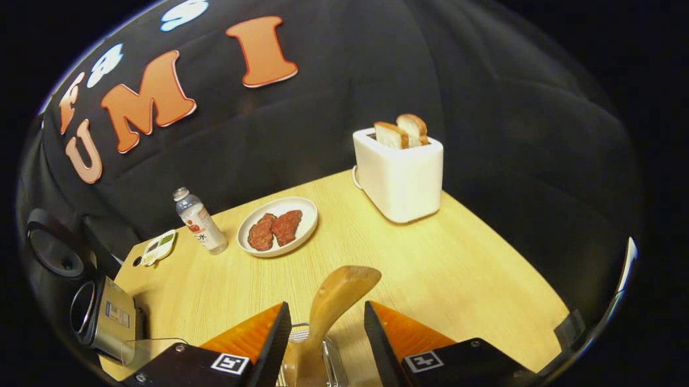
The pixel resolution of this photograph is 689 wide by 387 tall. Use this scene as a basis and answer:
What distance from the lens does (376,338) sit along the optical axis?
98 mm

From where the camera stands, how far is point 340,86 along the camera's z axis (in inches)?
22.24

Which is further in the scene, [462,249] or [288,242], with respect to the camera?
[288,242]

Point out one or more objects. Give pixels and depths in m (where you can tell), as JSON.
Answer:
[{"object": "white toaster", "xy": [399, 176], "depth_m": 0.335}, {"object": "wooden spoon", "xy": [332, 299]}]

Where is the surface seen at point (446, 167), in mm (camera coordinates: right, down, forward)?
(404, -123, 764)

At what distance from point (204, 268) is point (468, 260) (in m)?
0.56

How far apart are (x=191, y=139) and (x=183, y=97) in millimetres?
160

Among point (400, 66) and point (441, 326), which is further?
point (400, 66)

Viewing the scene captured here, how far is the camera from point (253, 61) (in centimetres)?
45.1

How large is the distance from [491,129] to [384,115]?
35.3cm

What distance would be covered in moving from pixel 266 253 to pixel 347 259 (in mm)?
160

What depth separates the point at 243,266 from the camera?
385mm

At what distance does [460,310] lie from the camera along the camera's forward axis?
0.715ft

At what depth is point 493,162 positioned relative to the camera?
0.56m

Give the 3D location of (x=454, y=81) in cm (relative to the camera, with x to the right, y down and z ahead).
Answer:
(37.5, -43.4, 54.5)

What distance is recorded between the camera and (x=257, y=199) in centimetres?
68.7

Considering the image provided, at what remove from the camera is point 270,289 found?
0.32 m

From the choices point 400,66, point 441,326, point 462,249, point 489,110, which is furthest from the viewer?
point 400,66
